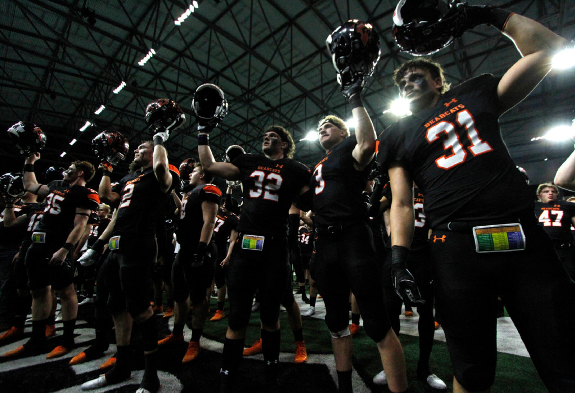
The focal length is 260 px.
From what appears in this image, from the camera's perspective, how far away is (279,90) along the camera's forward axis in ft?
47.0

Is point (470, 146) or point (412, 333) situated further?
point (412, 333)

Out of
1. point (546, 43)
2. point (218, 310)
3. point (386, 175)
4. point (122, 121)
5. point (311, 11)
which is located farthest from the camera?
point (122, 121)

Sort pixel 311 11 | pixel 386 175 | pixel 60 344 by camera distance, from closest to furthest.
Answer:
pixel 386 175 → pixel 60 344 → pixel 311 11

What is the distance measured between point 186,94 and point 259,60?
3.63 meters

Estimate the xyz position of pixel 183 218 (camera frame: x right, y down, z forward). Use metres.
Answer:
(-1.52, 0.32, 3.86)

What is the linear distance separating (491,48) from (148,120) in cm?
1266

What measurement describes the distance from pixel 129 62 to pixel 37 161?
53.1 feet

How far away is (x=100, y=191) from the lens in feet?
12.6

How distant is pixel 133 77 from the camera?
44.5 feet

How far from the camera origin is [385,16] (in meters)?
9.21

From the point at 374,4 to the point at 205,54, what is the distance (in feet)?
24.1

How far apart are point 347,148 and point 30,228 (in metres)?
5.22

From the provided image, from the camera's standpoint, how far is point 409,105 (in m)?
1.92

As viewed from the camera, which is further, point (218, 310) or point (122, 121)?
point (122, 121)

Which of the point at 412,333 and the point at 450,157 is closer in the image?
the point at 450,157

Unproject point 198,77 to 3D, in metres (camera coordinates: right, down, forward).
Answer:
(-4.02, -5.37, 11.92)

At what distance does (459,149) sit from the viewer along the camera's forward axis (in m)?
1.46

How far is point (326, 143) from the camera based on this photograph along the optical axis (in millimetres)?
2865

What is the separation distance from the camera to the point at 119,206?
2941 millimetres

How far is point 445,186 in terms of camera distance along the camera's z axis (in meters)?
1.46

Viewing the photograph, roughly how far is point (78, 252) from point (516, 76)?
7.04 m

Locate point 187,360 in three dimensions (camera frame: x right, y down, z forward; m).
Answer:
(-1.13, 1.86, 2.99)
